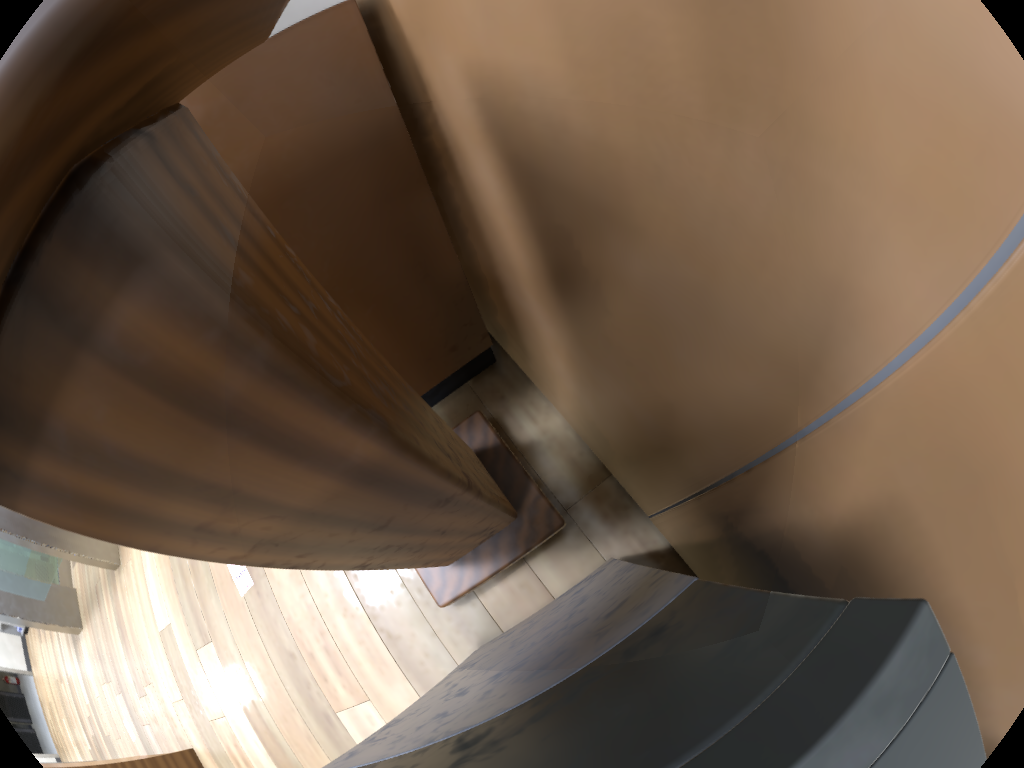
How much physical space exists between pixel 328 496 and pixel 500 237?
0.397 metres

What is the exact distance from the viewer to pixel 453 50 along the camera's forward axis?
0.783 ft

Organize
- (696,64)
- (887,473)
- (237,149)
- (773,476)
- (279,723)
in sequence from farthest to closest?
1. (279,723)
2. (237,149)
3. (773,476)
4. (887,473)
5. (696,64)

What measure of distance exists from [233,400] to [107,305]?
0.073 meters

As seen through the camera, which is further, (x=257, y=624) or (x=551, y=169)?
(x=257, y=624)

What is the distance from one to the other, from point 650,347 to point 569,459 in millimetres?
548

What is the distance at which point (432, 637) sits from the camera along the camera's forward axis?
27.40 inches

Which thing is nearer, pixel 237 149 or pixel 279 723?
pixel 237 149

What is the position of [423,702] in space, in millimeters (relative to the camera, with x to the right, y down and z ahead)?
(-112, 402, 327)

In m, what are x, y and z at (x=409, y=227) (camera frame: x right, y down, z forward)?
(-0.161, -0.246, 0.522)

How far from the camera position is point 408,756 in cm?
14.6

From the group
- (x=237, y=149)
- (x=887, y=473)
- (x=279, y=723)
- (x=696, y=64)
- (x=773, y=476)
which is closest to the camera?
(x=696, y=64)

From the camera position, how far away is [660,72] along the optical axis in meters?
0.127

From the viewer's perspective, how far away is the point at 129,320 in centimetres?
7.3

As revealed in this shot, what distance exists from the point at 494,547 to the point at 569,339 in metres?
0.473

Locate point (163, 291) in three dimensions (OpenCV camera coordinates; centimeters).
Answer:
(-11.5, -3.1, 7.9)

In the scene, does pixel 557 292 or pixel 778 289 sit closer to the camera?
pixel 778 289

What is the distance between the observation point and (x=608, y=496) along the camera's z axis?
30.82 inches

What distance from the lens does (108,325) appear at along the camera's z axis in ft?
0.221

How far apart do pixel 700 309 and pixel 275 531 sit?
35.3cm

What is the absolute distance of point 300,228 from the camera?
16.11 inches

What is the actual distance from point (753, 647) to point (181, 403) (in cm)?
23.1

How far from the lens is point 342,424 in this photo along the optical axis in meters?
0.188
